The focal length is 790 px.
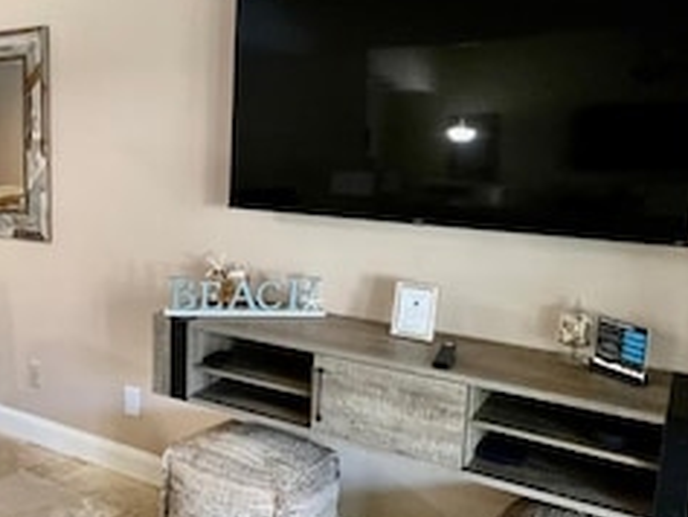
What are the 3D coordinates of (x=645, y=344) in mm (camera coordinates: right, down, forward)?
(764, 233, 2359)

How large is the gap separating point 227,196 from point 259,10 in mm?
693

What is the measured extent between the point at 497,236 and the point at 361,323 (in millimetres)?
517

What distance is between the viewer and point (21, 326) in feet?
11.9

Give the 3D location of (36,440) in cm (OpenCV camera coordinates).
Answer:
(-152, 90, 362)

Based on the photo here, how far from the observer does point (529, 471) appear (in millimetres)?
2294

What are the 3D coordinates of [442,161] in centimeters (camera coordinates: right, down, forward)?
(27, -30, 258)

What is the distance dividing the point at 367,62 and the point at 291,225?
65cm

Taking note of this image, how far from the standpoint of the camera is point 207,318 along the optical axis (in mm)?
2675

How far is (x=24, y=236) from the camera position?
3562 mm

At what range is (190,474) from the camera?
8.22ft

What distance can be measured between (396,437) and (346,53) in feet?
4.05

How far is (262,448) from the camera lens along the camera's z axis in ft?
8.56

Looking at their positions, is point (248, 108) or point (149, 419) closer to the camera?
point (248, 108)

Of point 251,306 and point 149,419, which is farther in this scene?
point 149,419

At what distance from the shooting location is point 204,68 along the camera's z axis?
9.91ft

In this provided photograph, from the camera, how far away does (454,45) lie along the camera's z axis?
8.28ft

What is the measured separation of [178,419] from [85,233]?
93 centimetres

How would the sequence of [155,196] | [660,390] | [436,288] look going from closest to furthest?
[660,390] < [436,288] < [155,196]

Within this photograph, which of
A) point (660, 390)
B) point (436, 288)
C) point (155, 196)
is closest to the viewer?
point (660, 390)

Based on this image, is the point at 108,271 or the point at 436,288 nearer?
the point at 436,288

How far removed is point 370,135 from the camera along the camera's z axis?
8.74 feet

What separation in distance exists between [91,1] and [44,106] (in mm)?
518
